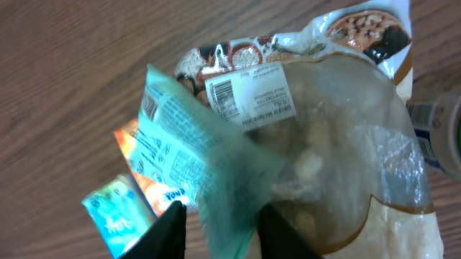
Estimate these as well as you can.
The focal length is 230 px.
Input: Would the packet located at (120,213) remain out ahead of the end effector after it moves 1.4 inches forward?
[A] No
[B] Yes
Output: B
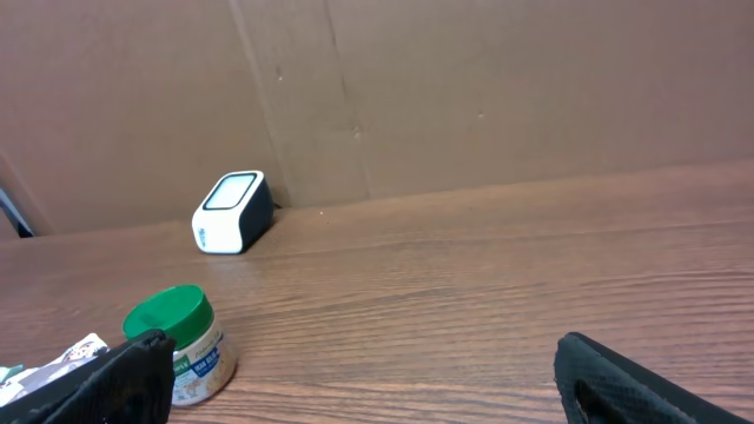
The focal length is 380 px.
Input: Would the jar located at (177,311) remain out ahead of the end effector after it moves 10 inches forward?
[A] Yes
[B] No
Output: B
